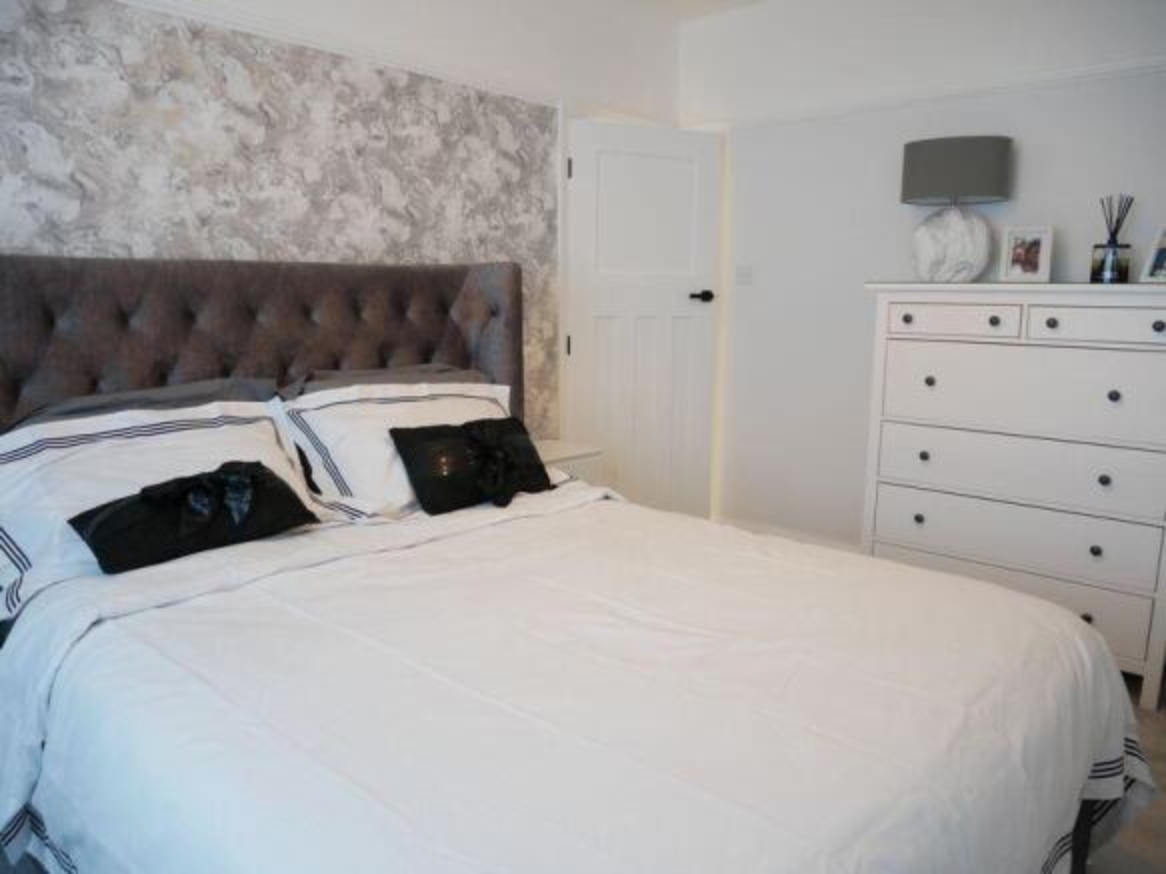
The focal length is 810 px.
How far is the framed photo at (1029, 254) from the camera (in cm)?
282.7
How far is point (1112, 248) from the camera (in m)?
2.577
